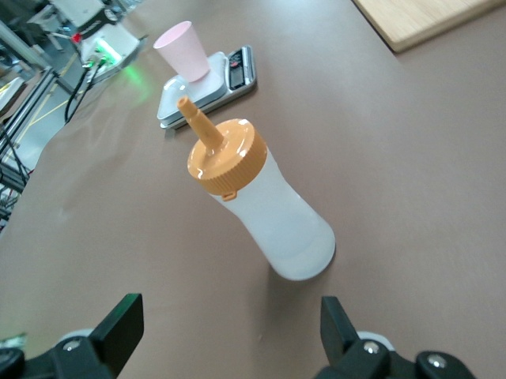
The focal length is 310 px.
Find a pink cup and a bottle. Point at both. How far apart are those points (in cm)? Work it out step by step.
Pink cup: pixel (178, 45), depth ≈ 51.4 cm
Bottle: pixel (232, 163), depth ≈ 18.2 cm
Offset in the image plane ≈ 25.8 cm
Depth offset = 51.4 − 18.2 = 33.2 cm
Distance = √(offset in the image plane² + depth offset²) = √(25.8² + 33.2²) = 42.0 cm
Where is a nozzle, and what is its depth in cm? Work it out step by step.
Location: (201, 124)
Edge pixels: (179, 99), (219, 147)
Size in the image = √((219 − 179)² + (147 − 99)²) = 62 px
Real size ≈ 3.7 cm
Depth = focal length × real size / size in the image = 310 × 3.7 / 62 = 18.5 cm
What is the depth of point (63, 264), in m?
0.504
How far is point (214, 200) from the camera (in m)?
0.416
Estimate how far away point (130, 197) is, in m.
0.523
